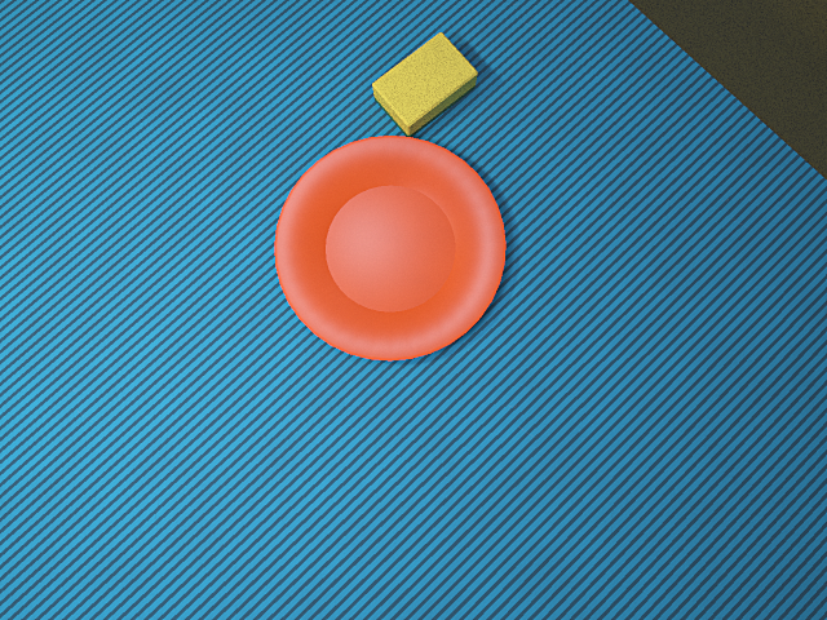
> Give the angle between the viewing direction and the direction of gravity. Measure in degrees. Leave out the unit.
8
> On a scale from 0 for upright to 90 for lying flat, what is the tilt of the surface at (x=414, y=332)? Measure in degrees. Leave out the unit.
79
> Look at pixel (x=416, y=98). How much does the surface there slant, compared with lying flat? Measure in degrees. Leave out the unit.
0
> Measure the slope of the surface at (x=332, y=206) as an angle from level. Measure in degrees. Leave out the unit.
19
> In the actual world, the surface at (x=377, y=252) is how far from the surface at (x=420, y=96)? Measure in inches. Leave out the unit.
6.4
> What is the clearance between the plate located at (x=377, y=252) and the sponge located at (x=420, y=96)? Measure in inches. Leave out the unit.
0.2
